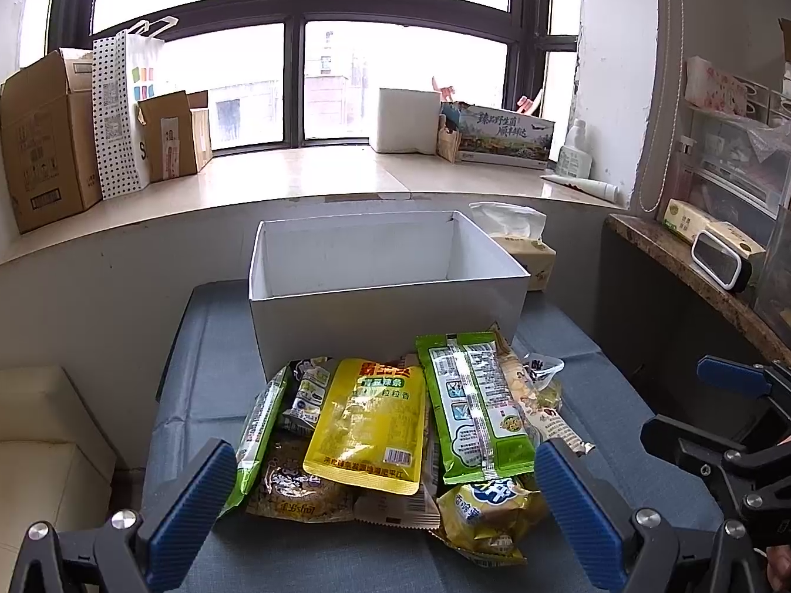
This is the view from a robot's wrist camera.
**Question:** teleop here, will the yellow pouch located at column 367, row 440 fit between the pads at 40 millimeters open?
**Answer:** no

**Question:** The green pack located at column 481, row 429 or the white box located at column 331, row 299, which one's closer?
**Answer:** green pack

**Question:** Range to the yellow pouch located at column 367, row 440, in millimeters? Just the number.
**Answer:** 275

